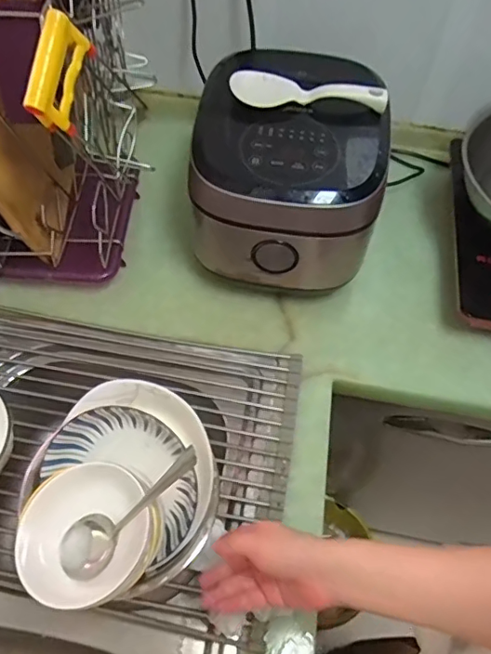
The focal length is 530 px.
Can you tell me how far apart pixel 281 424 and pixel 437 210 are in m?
0.499

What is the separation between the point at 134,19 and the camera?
909 mm

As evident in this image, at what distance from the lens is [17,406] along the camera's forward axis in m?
0.661

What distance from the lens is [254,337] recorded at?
0.750 metres

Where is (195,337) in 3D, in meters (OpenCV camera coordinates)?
(-0.070, 0.015, 0.739)

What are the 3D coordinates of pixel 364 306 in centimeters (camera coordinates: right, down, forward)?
(18.0, -3.2, 79.7)

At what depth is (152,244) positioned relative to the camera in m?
0.836

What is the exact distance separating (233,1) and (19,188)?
480 mm

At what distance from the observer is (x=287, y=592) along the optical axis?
1.516 feet

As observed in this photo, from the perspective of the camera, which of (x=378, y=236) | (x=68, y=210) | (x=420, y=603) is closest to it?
(x=420, y=603)

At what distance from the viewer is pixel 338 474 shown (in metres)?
1.258

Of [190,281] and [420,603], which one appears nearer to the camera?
[420,603]

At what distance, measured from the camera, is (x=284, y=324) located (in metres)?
0.774

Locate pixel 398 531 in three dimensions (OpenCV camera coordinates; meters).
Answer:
(0.365, 0.489, 1.254)

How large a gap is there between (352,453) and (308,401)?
0.607m

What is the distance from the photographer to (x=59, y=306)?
2.511 feet

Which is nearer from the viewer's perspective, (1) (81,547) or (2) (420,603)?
(2) (420,603)

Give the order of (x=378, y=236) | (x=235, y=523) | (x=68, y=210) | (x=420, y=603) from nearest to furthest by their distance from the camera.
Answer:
(x=420, y=603)
(x=235, y=523)
(x=68, y=210)
(x=378, y=236)

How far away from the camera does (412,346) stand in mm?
753

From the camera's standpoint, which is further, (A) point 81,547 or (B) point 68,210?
(B) point 68,210

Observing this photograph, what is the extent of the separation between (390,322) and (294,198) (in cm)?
27.5

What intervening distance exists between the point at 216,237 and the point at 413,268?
13.66 inches

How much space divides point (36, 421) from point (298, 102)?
525mm
